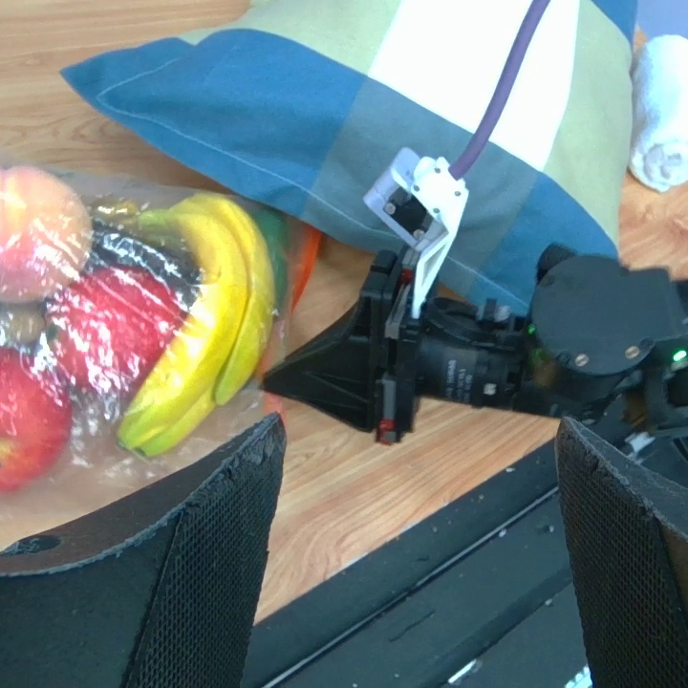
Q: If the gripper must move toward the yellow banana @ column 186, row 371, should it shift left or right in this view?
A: left
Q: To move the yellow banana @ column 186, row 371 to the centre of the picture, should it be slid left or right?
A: right
